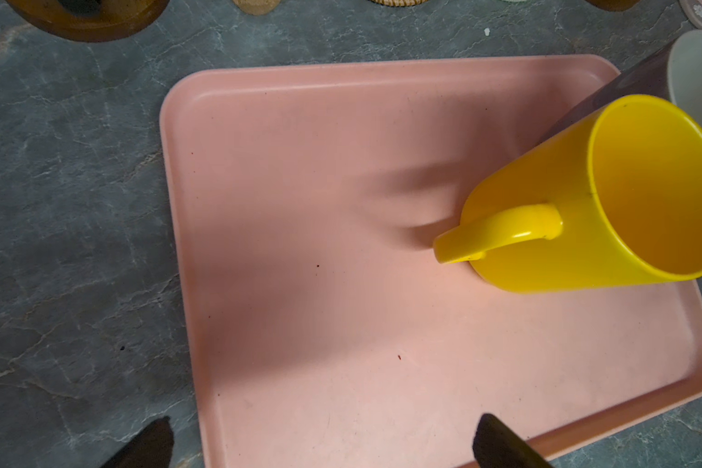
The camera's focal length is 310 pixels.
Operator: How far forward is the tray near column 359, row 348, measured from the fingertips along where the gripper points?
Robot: 9.1 cm.
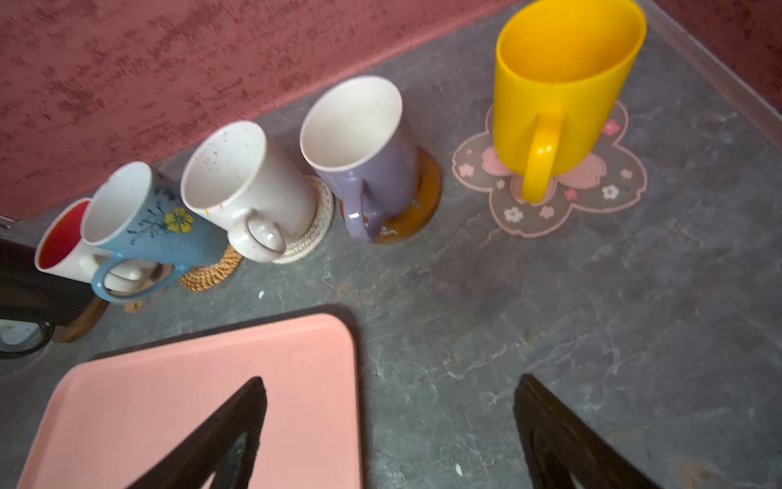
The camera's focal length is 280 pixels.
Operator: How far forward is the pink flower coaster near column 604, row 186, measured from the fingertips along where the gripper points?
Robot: 15.7 cm.
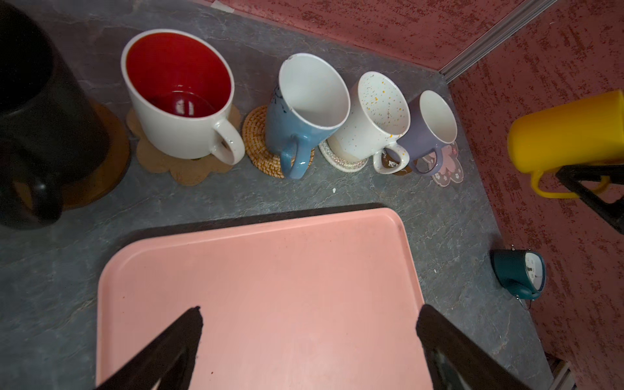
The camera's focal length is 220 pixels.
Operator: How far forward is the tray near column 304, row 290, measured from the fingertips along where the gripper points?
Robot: 13.2 cm.
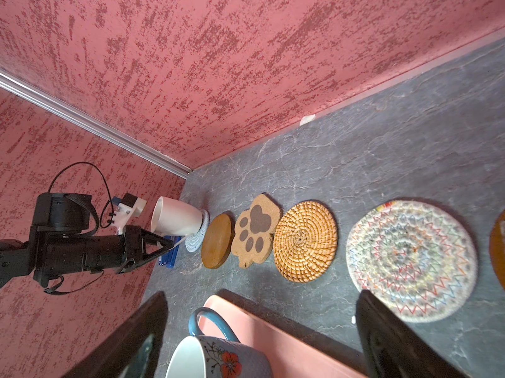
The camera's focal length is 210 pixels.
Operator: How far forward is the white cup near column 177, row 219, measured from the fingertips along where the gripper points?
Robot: 34.2 cm.
